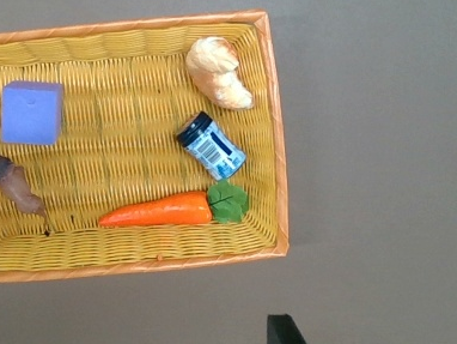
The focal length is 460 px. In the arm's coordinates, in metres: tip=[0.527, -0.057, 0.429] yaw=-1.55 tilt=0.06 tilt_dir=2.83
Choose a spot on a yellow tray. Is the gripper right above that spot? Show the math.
Yellow tray: at (116, 155)
Spot straight below the gripper: (158, 143)
Error right in the image ≈ -0.051 m
Error up in the image ≈ -0.015 m
Image right, in the arm's axes = (cos(yaw), sin(yaw)) = (cos(-1.55), sin(-1.55)) = (0.021, -1.000)
Image up, in the arm's axes = (-sin(yaw), cos(yaw)) = (1.000, 0.021)
Move = error right × image right + error up × image up = -0.051 × (0.021, -1.000) + (-0.015) × (1.000, 0.021) = (-0.016, 0.051) m
Target = tip + move = (0.527, -0.057) + (-0.016, 0.051) = (0.511, -0.006) m
Length of the move = √((-0.016)² + 0.051²) = 0.053 m
Lined up (within 0.02 m)? 0.053 ≥ 0.02, so no
